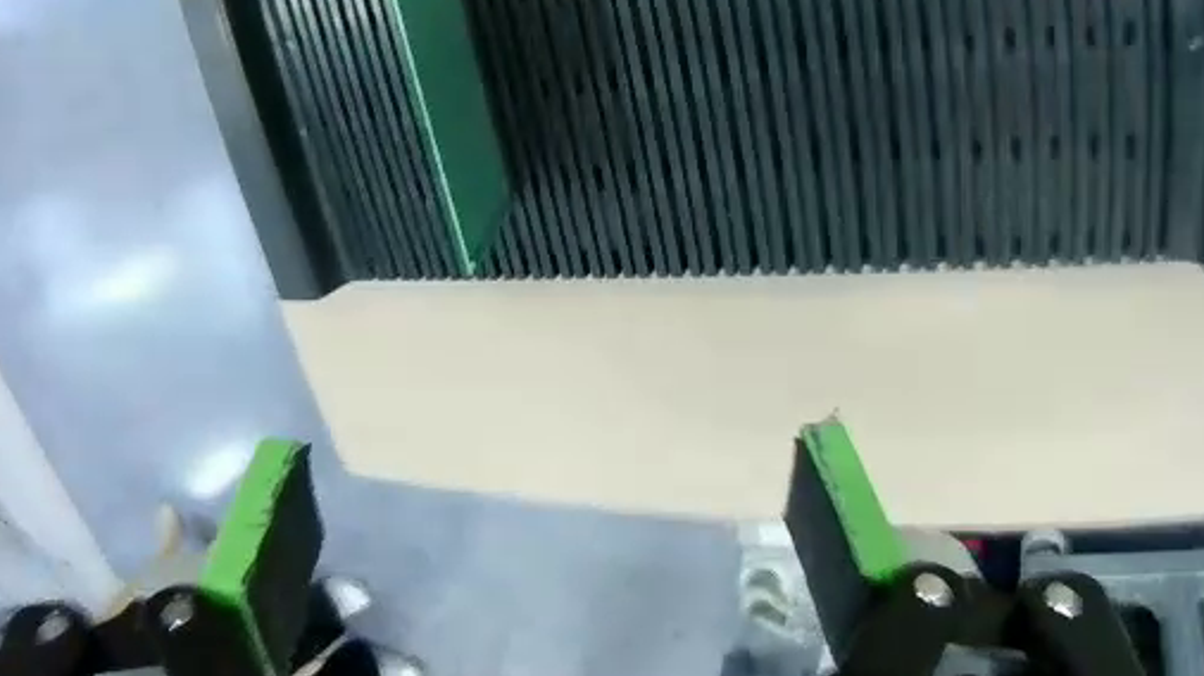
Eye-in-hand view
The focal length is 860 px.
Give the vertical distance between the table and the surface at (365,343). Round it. 0cm
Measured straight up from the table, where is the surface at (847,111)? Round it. 2cm
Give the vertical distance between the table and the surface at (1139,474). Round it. 0cm
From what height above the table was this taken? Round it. 34cm
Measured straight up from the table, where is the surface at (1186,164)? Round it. 2cm
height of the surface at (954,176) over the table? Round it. 2cm
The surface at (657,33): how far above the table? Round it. 2cm
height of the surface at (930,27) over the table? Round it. 2cm
